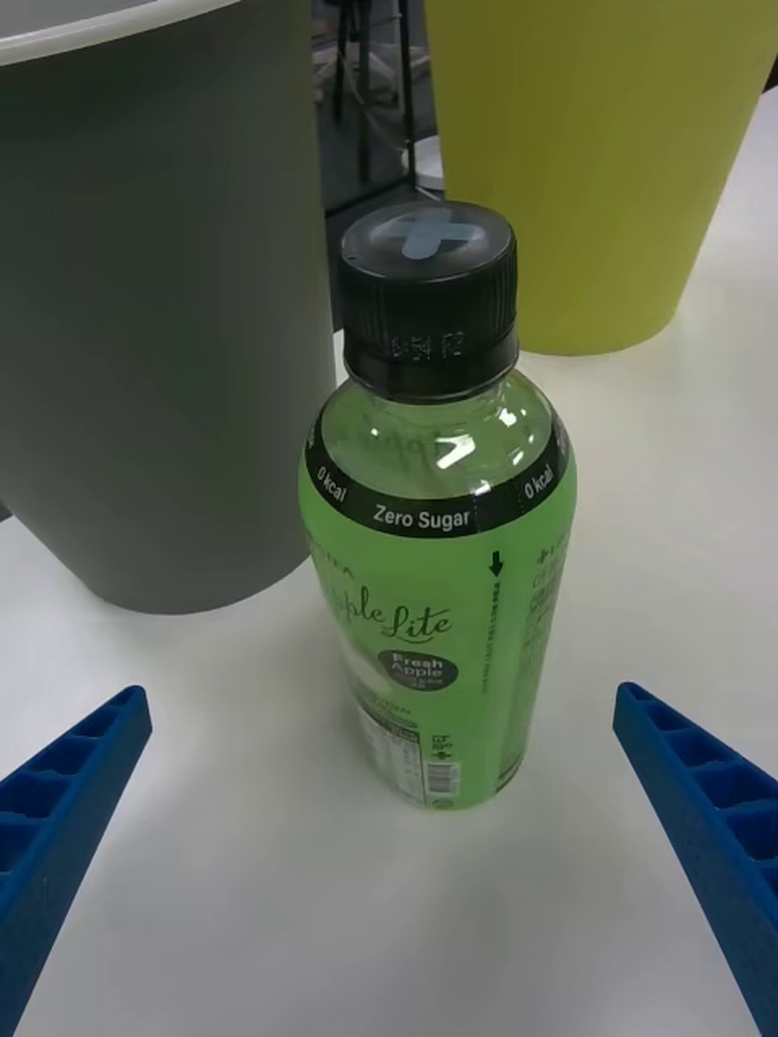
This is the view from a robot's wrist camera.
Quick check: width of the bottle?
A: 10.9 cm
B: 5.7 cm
B
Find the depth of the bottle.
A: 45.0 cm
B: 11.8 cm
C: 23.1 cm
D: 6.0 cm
B
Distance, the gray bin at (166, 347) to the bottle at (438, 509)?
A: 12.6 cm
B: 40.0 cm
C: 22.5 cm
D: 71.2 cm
A
